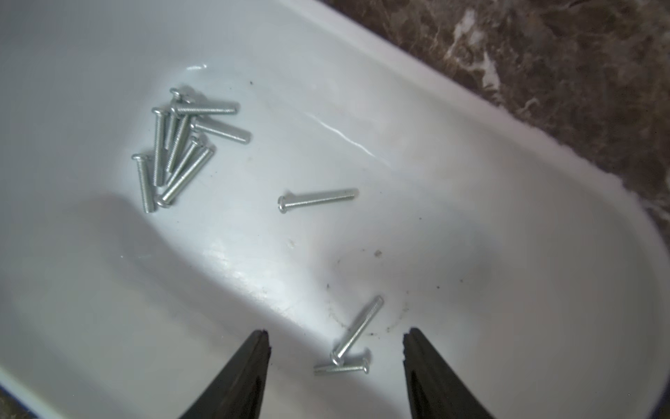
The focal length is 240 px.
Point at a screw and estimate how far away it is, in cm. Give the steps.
Pixel: (366, 316)
Edge pixels: (333, 363), (379, 295)
Apparent span = √((379 - 333)² + (363 - 295)²) = 82 px
True span ≈ 4.6 cm
Distance = focal length × true span / apparent span = 240 × 4.6 / 82 = 13.5 cm
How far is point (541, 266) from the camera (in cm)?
13.1
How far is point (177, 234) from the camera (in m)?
0.145
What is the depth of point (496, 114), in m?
0.131
